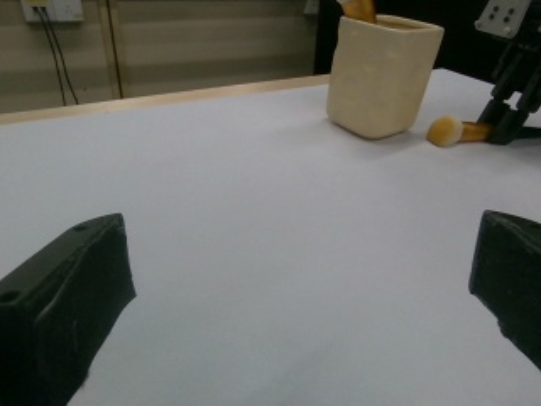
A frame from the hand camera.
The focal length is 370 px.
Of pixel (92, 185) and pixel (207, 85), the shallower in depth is pixel (92, 185).
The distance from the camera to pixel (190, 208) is 264 mm.
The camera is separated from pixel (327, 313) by 198 mm.
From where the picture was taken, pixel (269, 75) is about 1817 mm away.
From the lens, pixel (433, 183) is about 325 mm away.
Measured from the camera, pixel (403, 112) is 379 mm away.
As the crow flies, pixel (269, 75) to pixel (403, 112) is 1543 mm.
